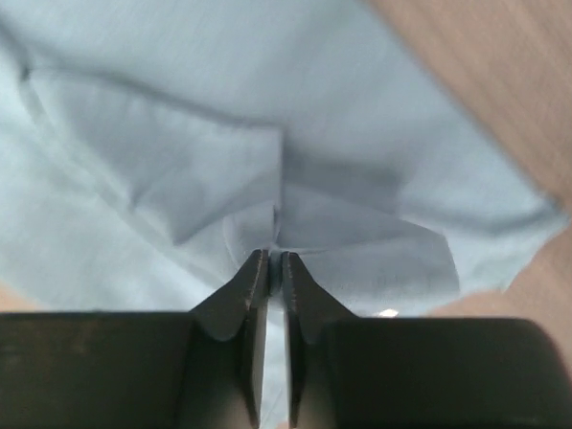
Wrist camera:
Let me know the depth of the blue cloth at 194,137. 0.199 m
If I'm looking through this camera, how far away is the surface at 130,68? 0.186 m
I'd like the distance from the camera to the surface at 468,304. 0.271 m
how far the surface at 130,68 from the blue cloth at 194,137 0.046 m
